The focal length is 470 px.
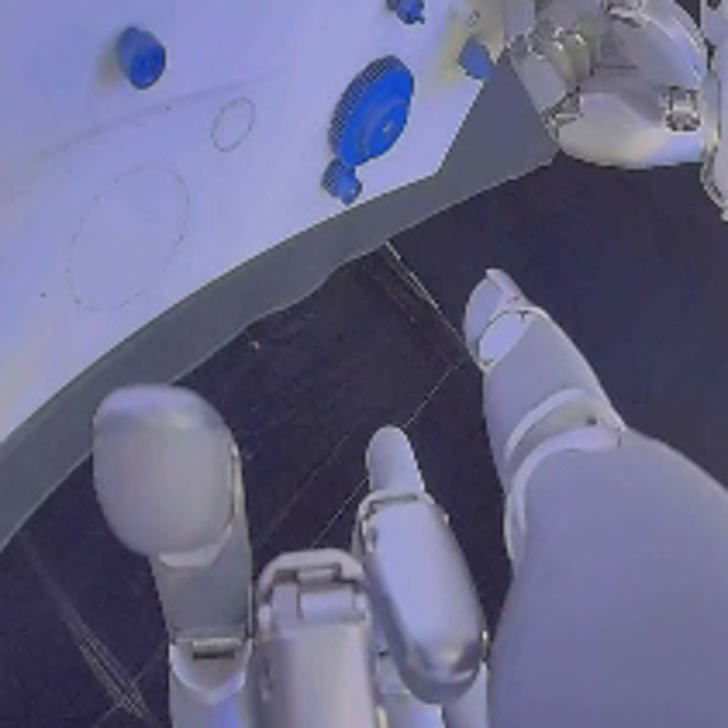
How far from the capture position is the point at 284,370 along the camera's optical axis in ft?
2.734

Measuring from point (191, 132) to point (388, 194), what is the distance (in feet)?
0.767

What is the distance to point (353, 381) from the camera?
880mm

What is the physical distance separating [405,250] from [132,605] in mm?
763

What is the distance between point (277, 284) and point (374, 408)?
0.533m

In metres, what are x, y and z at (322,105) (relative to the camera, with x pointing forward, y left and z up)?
(0.265, 0.029, 0.118)

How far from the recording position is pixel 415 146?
1.270 ft

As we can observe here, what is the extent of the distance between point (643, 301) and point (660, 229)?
137mm

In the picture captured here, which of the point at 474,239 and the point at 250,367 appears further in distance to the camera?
the point at 474,239

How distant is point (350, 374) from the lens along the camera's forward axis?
0.882 m

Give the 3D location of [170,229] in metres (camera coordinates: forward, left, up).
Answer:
(0.233, 0.098, 0.056)

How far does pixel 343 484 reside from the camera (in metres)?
0.820

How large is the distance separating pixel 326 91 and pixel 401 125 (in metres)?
0.063

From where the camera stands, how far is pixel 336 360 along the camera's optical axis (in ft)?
2.876

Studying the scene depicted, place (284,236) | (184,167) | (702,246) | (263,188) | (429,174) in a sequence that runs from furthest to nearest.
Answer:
(702,246), (429,174), (284,236), (263,188), (184,167)

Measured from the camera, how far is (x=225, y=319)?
334 mm

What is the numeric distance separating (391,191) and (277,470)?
1.585ft

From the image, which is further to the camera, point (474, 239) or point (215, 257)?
point (474, 239)

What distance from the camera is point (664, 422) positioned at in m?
0.872

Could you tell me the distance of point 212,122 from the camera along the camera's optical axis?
21.1cm

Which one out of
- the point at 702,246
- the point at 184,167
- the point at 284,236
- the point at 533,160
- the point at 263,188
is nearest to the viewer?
the point at 184,167

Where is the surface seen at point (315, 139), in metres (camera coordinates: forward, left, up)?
(0.282, 0.033, 0.108)

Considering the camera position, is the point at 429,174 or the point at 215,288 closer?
the point at 215,288
